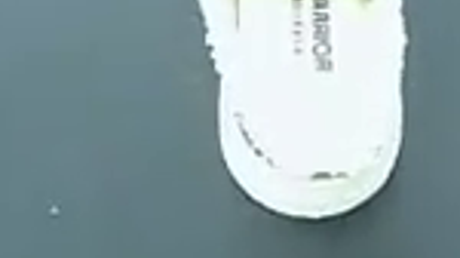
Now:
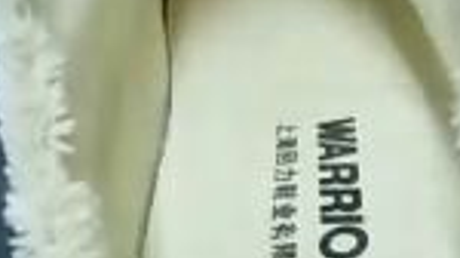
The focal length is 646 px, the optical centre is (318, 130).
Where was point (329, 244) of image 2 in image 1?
[316, 49]
